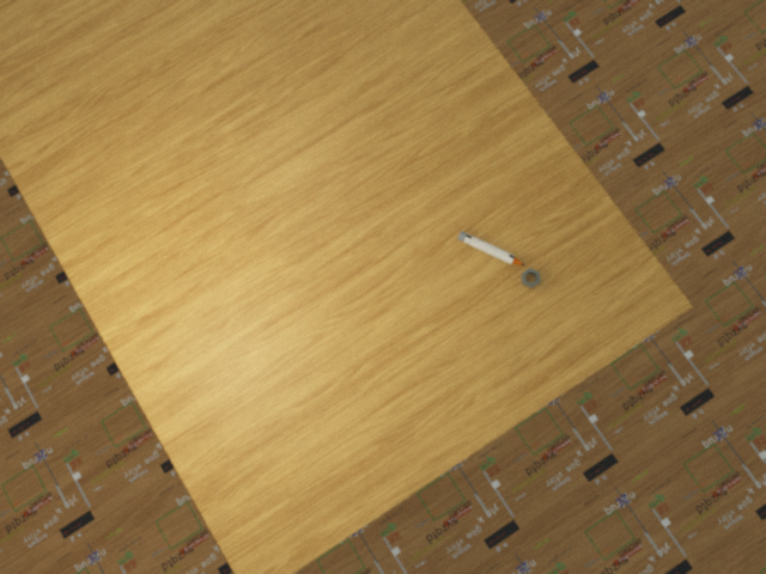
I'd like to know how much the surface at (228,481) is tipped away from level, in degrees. about 0 degrees
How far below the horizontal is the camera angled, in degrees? about 78 degrees
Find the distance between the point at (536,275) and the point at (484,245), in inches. about 3.5 inches
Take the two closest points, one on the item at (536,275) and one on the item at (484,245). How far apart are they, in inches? about 0.3 inches
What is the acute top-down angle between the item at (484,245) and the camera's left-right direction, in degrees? about 27 degrees
